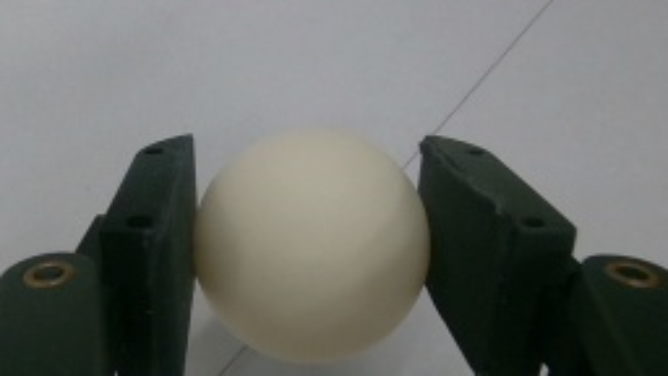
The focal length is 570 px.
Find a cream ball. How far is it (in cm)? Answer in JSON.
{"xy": [311, 244], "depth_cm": 8.5}
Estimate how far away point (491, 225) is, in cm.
8.4
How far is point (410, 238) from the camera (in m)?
0.095
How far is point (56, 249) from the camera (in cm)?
13.2
